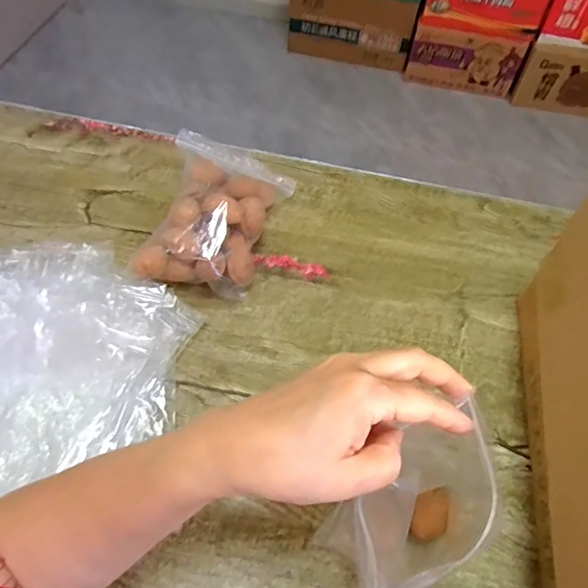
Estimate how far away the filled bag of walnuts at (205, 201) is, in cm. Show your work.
Opposite edges: (219, 142), (167, 283)
Actual size: about 16.3 cm
Size in pixels = sqrt((219 - 167)^2 + (283 - 142)^2) = 150 px
Focal length: about 510 px
Distance = focal length * actual size / size in pixels = 510 * 16.3 / 150 = 55.4 cm
